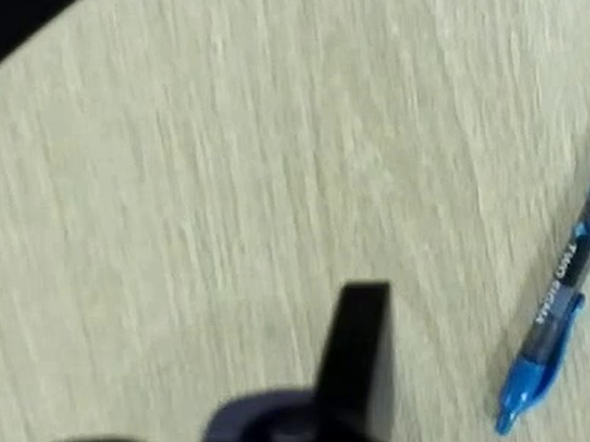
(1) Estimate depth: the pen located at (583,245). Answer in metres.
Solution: It's roughly 0.344 m from the lens.
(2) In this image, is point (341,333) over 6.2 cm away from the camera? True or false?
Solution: true
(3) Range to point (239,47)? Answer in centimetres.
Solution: Point (239,47) sits about 34.7 cm away.
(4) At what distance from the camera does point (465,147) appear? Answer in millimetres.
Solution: Its depth is about 349 mm.
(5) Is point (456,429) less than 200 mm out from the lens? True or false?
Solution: false
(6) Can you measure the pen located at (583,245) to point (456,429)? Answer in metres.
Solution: approx 0.078 m
